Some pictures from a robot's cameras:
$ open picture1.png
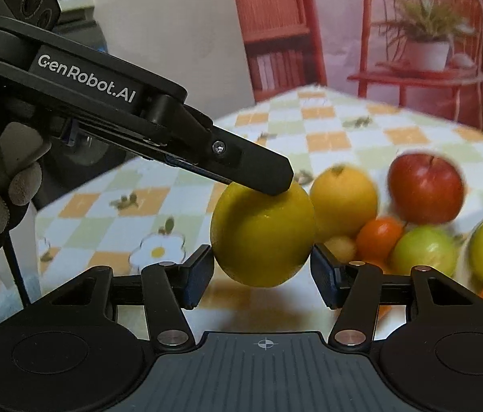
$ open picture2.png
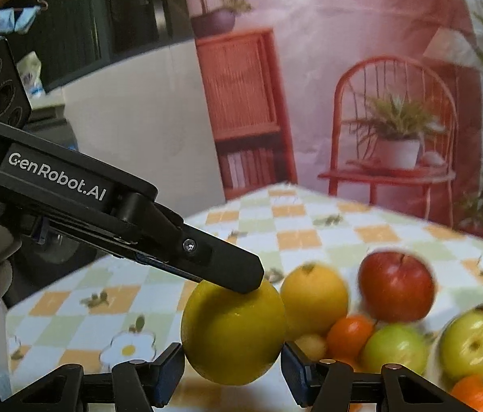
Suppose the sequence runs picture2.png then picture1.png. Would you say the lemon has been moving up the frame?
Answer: yes
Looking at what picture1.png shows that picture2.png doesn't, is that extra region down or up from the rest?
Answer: down
